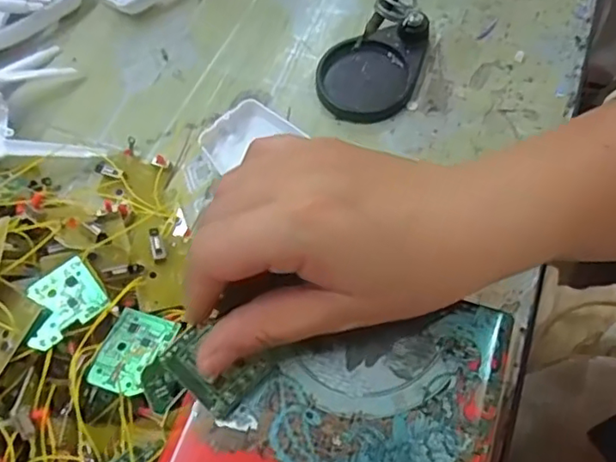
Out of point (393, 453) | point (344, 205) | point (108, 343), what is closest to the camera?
point (344, 205)

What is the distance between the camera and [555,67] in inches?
15.60

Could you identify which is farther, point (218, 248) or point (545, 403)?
point (545, 403)

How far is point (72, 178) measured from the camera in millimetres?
399

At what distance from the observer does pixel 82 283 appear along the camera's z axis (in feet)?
1.029

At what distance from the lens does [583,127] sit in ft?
0.879

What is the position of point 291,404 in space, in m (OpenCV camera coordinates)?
(-0.006, 0.067, 0.231)

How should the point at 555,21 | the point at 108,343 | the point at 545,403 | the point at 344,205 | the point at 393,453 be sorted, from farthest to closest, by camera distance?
the point at 555,21
the point at 545,403
the point at 108,343
the point at 393,453
the point at 344,205

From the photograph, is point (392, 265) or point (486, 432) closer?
point (392, 265)

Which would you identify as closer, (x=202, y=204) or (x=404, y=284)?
(x=404, y=284)

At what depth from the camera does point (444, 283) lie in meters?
0.211

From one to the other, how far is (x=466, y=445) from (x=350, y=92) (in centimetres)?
25.1

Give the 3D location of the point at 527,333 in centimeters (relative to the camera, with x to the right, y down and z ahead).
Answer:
(12.3, 5.7, 32.2)

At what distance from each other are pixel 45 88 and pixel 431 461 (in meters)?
0.359

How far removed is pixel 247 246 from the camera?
194mm

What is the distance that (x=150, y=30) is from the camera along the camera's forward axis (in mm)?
448

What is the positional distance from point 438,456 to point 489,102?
0.251 m

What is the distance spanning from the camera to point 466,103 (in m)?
0.388

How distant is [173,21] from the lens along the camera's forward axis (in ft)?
1.475

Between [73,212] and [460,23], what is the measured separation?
0.295 m

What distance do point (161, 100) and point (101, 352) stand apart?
0.191m

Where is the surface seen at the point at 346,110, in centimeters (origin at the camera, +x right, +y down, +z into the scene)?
(2.7, -8.2, 39.2)

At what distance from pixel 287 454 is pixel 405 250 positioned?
9.1cm
